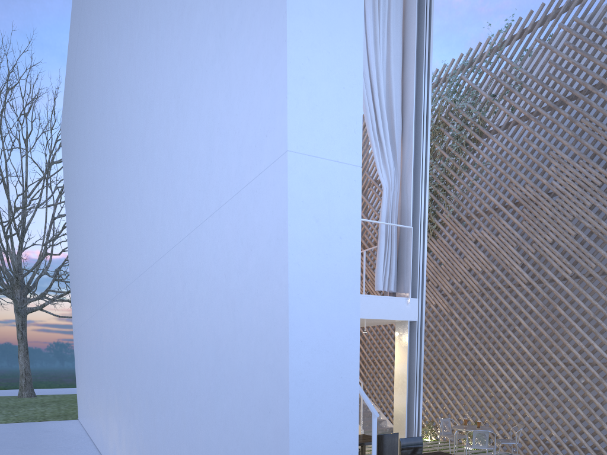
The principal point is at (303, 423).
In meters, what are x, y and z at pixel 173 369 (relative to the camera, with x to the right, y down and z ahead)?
(-0.54, -0.22, 2.04)

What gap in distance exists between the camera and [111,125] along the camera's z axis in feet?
10.1

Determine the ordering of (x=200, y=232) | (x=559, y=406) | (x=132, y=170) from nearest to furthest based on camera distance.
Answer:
(x=200, y=232), (x=132, y=170), (x=559, y=406)

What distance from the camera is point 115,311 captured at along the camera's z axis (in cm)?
341

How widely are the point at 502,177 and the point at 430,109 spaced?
3.40 meters

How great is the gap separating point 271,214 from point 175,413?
1130mm

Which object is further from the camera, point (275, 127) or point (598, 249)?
point (598, 249)

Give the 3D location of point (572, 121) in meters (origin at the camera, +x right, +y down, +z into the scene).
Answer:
(2.34, -2.64, 4.25)

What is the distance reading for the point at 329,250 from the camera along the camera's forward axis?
111 cm

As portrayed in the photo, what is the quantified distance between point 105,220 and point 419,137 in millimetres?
2349

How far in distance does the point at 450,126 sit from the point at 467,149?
0.99 ft

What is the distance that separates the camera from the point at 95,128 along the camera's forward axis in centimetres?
378

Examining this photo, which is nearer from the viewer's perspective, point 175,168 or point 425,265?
point 175,168

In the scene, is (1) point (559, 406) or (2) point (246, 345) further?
(1) point (559, 406)

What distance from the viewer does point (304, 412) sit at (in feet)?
3.70

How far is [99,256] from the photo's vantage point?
406cm

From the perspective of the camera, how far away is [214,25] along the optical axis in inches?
54.0

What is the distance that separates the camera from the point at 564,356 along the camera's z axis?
4455mm

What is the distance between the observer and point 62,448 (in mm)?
5332

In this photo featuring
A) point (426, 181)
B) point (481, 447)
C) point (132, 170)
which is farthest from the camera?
point (481, 447)

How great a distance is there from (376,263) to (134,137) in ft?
5.88

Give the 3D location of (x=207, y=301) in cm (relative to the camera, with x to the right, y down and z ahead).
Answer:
(-31, -40, 158)

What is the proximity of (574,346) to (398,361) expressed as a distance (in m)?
1.88
